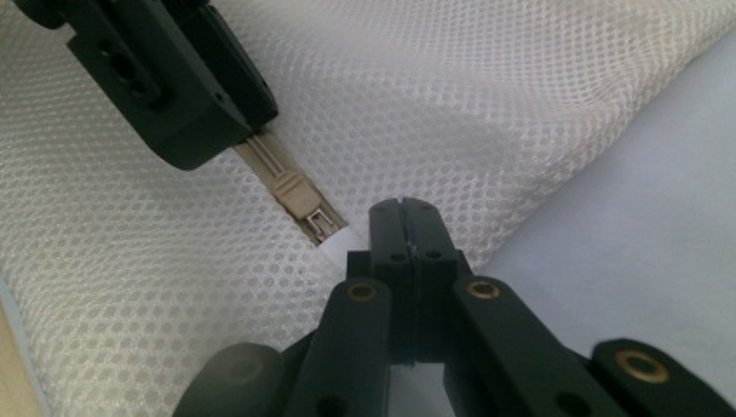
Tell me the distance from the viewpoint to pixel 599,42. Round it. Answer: Roughly 6 inches from the viewpoint.
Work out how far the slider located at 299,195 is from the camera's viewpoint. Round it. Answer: Close to 4 inches.
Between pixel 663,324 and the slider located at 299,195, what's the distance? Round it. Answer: Around 4 inches, point to point.
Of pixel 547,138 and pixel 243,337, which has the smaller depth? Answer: Pixel 243,337 is nearer the lens.
